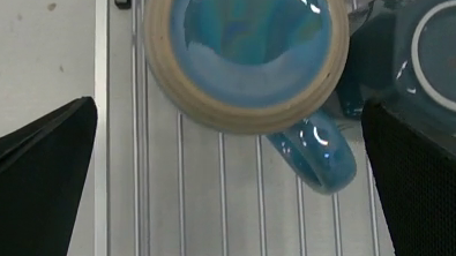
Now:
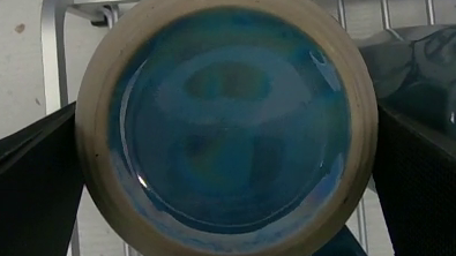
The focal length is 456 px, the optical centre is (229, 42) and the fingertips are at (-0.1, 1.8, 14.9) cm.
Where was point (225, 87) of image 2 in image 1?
out of view
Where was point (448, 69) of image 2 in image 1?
[394, 6]
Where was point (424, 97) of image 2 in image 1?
[378, 25]
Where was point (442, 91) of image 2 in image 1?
[390, 18]
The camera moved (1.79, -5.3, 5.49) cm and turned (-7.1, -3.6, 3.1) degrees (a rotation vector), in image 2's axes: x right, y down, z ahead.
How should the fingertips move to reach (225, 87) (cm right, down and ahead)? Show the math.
In image 1: out of view, so can't triangulate
Estimated depth ≈ 12.2 cm
Right of the camera = (x − centre x) × depth / focal length = (225 − 229) × 12.2 / 456 = -0.1 cm
Down from the camera = (y − centre y) × depth / focal length = (87 − 42) × 12.2 / 456 = 1.2 cm
Offset = (right, down, depth) − fingertips = (-0.1, 1.2, 12.2) − (-0.1, 1.8, 14.9) = (0.0, -0.6, -2.7) cm
Between the fingers? no
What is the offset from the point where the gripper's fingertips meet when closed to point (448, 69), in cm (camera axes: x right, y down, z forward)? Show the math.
In image 1: (394, 6)
Lens distortion: small
Without the rotation = (394, 6) rotated by (7.1, 3.6, -3.1) degrees = (427, -64)
Parallax in y = -64 − 69 = -133 px
Pixels from centre = -64 − 42 = -106 px
Depth = (focal length × move down − pixels from centre × move ahead) / parallax = (456 × (-5.3) − (-106) × 5.49) / (-133) = (-2416.8 − (-581.94)) / (-133) = -1834.86 / (-133) = 13.8 cm
Right of the camera = (x − centre x) × depth / focal length = (448 − 229) × 13.8 / 456 = 6.6 cm
Down from the camera = (y − centre y) × depth / focal length = (69 − 42) × 13.8 / 456 = 0.8 cm
Offset = (right, down, depth) − fingertips = (6.6, 0.8, 13.8) − (-0.1, 1.8, 14.9) = (6.7, -1.0, -1.1) cm
Between the fingers? no
